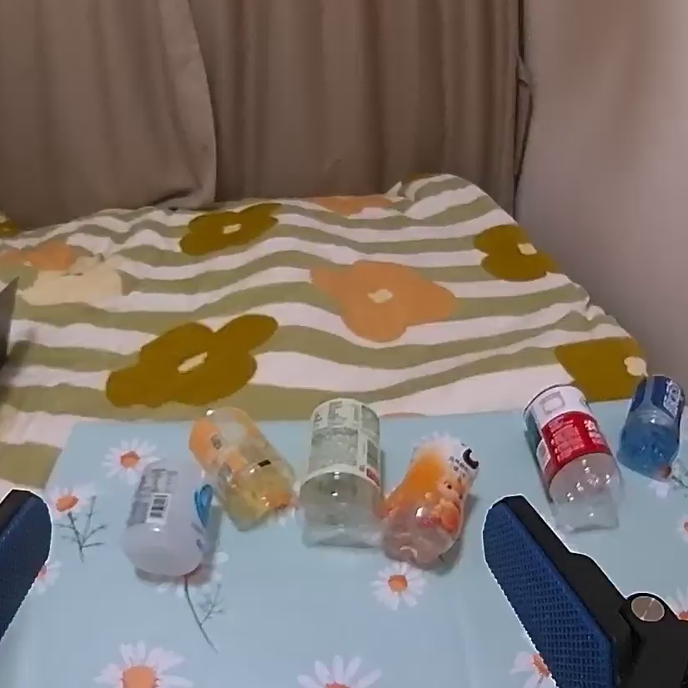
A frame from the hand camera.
Edge to edge, how wide is the white cup near (163, 524) in cm? Format: JSON

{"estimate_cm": 5.6}

which one is more distant the white cup near (163, 524) or the flowered quilt near (274, 307)
Format: JSON

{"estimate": "flowered quilt"}

The green label near (341, 474) — depth in cm? Format: JSON

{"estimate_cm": 36.8}

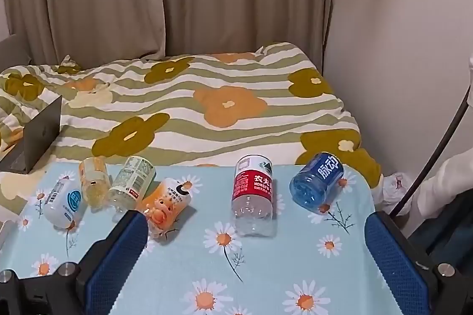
Edge to edge, how wide is the red-labelled cup near (252, 197) in cm? Format: JSON

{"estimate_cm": 6.3}

which one is more distant the bed near (191, 111) or the red-labelled cup near (252, 197)
Format: JSON

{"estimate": "bed"}

